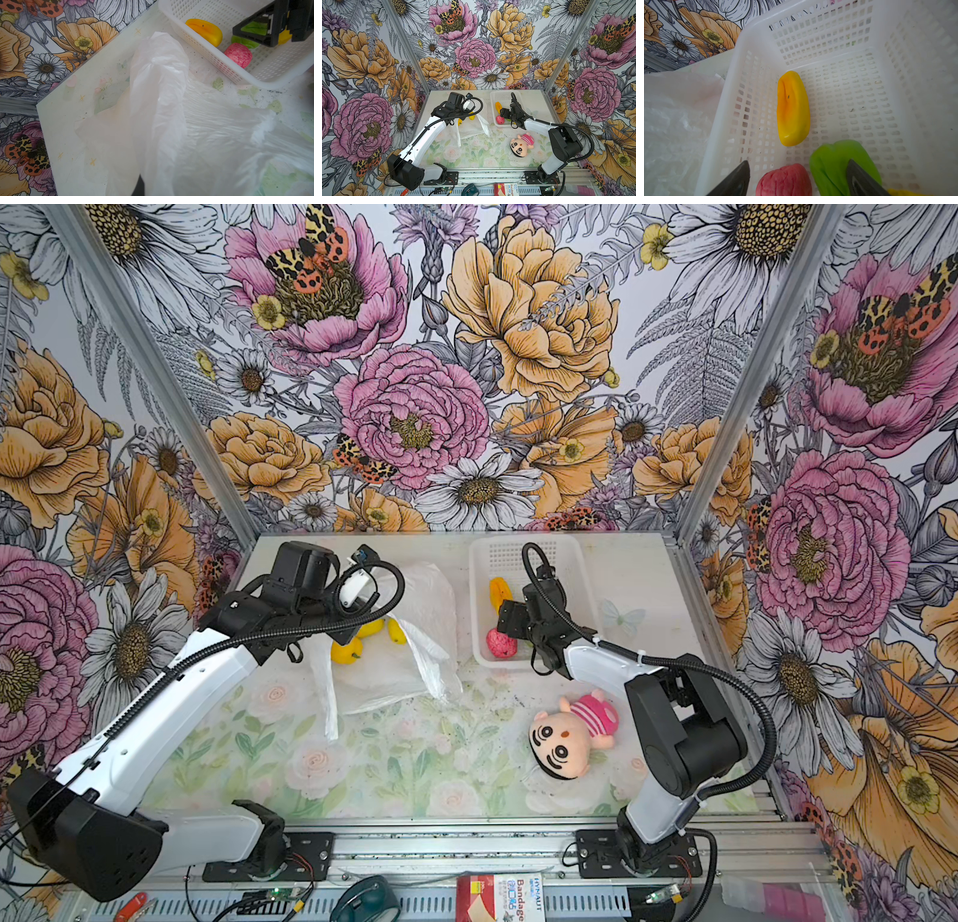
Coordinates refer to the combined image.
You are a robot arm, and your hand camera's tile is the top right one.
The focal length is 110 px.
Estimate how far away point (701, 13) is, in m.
0.34
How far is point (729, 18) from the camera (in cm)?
34.4
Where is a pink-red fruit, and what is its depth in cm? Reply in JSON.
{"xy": [785, 181], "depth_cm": 11.9}
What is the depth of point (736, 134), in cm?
14.2
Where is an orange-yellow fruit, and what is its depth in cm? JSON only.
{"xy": [793, 109], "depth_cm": 16.2}
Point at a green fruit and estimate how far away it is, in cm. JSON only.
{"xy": [831, 161], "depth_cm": 11.1}
